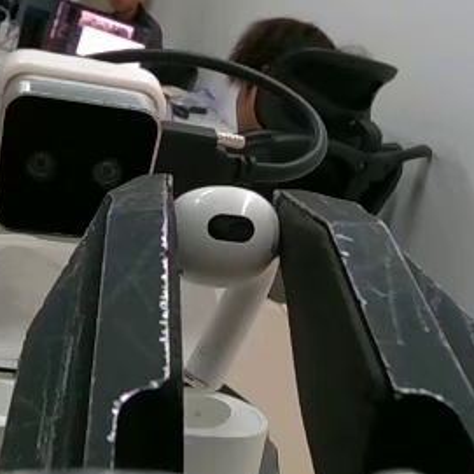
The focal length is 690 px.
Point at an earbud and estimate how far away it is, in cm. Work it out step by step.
Location: (228, 226)
Opposite edges: (224, 187), (233, 284)
Size in pixels = sqrt((233 - 224)**2 + (284 - 187)**2) = 97 px
Actual size ~ 1.4 cm
Depth = focal length * actual size / size in pixels = 690 * 1.4 / 97 = 10.0 cm
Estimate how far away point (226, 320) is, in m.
0.14
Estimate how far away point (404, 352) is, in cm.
6.3
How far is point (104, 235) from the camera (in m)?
0.08
